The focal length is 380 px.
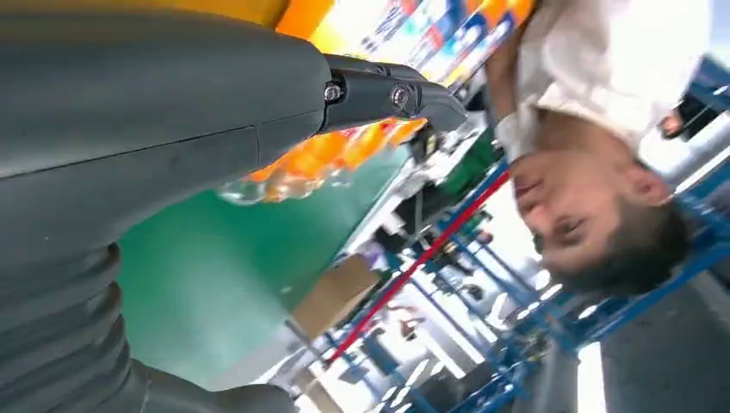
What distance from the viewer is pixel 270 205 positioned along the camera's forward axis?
52.3 centimetres
